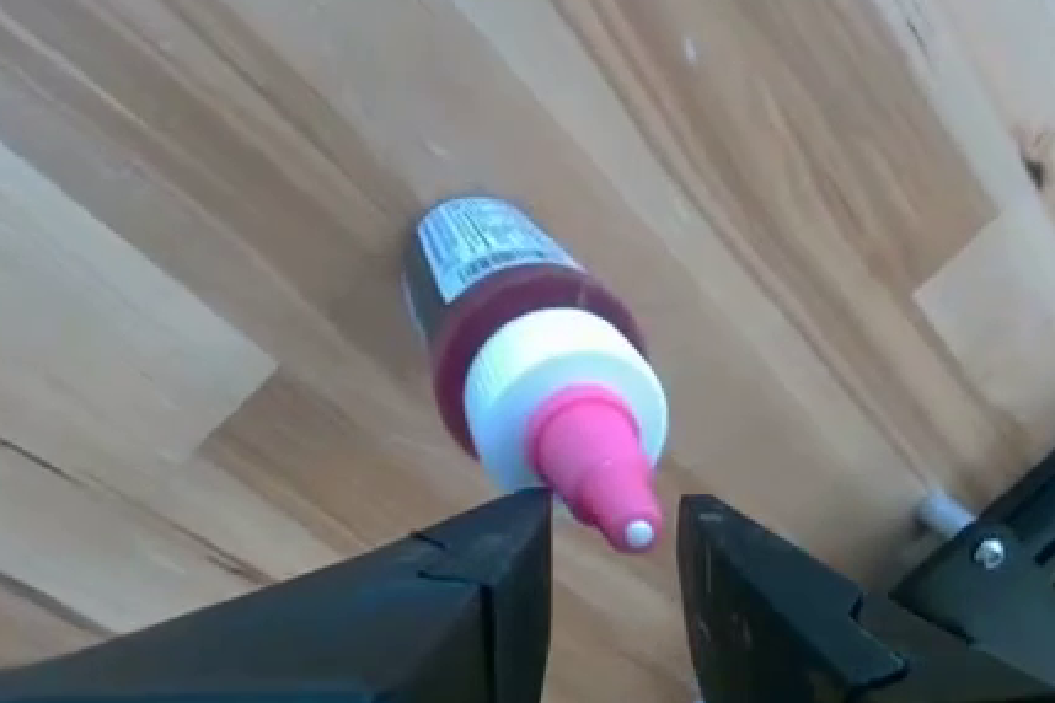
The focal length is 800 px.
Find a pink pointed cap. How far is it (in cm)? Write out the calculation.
Position in the image: (591, 463)
Endpoints: (551, 486), (644, 455)
Size in pixels = sqrt((644 - 551)**2 + (486 - 455)**2) = 98 px
True size ~ 1.3 cm
Distance from the camera = focal length * true size / size in pixels = 800 * 1.3 / 98 = 10.6 cm
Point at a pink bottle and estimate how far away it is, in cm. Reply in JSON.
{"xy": [547, 384], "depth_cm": 11.2}
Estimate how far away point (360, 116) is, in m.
0.174
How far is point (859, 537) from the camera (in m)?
0.257
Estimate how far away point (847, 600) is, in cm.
7.3
